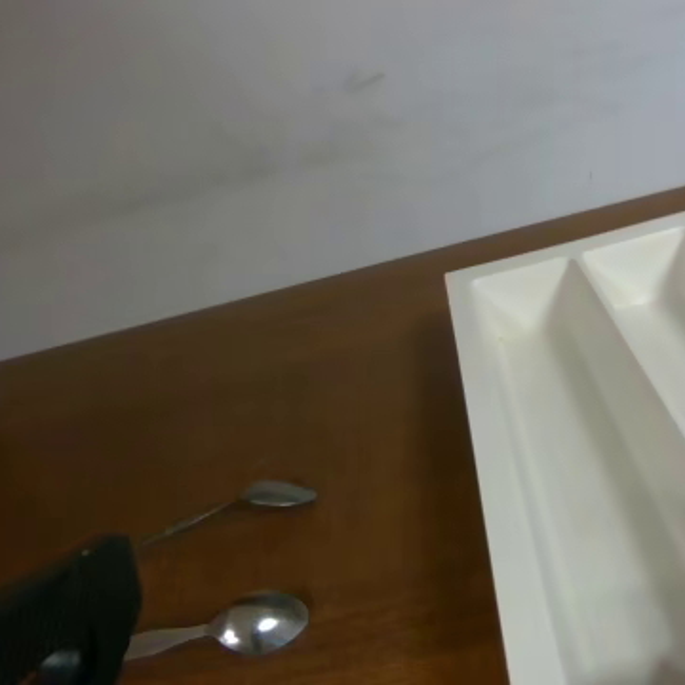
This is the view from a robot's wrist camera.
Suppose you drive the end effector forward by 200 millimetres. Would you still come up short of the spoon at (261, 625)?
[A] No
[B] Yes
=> A
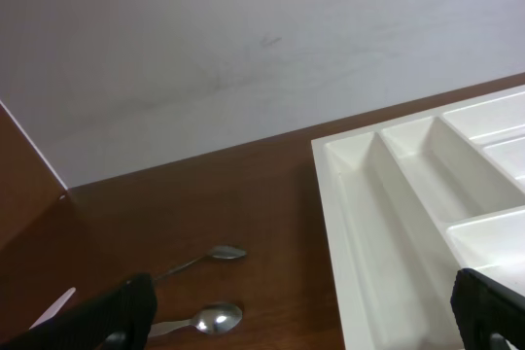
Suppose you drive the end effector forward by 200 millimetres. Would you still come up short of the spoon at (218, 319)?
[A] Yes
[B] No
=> B
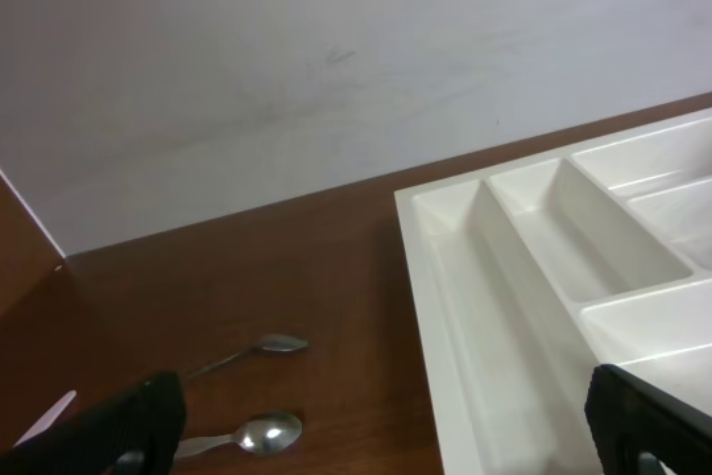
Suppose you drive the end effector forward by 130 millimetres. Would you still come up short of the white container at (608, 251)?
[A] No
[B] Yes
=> B
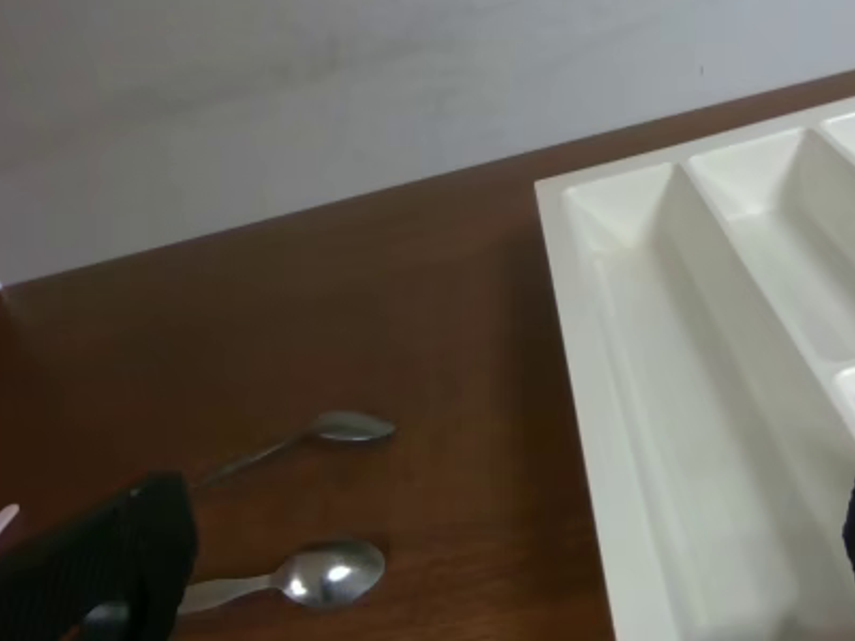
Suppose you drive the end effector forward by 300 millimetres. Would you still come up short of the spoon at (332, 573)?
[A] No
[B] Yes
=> A
